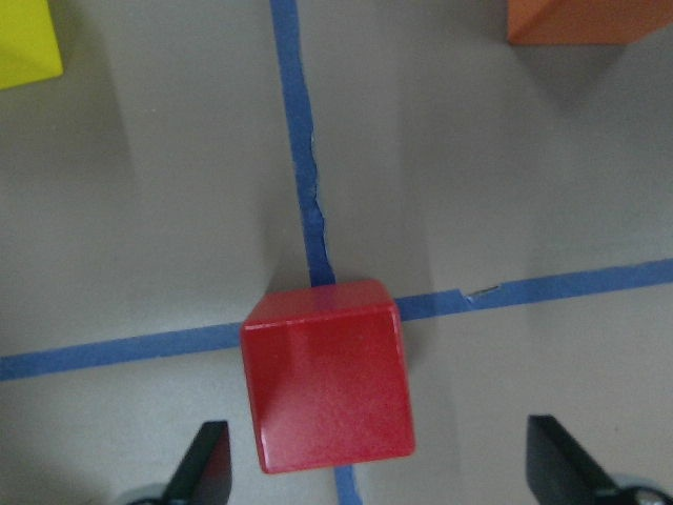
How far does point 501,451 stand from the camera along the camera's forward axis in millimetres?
205

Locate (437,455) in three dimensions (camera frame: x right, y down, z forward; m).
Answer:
(0.042, 0.085, 0.205)

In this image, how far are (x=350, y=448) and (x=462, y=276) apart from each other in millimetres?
82

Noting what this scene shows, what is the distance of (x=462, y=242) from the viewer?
195mm

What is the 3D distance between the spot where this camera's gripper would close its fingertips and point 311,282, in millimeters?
63

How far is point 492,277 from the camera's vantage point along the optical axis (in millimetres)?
197

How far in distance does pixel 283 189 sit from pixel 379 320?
7.1 centimetres

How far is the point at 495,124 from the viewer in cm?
19.0

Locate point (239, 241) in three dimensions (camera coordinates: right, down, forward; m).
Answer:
(-0.040, -0.004, 0.195)

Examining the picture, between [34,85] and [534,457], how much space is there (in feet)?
0.71

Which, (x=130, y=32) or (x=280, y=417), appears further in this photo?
(x=130, y=32)

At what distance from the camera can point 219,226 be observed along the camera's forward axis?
194mm

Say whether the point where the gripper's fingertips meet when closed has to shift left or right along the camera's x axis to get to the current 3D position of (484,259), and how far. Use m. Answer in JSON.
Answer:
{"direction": "right", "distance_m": 0.047}

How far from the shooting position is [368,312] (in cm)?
15.1

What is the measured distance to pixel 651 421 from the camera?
0.670 ft

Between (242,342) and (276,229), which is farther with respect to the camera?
(276,229)

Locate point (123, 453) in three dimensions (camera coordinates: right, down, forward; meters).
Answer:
(-0.090, 0.084, 0.204)

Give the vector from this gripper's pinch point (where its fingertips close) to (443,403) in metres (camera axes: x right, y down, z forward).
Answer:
(0.032, 0.005, 0.043)

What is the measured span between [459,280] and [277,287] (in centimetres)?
7.3

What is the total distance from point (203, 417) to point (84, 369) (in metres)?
0.05

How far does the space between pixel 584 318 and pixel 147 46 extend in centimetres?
20.2

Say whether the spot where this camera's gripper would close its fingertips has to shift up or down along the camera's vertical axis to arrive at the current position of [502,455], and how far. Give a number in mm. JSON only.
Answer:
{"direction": "down", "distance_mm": 27}

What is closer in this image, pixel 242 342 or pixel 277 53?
pixel 242 342

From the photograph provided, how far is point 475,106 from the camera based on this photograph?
0.19m

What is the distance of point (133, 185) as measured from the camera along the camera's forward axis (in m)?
0.19
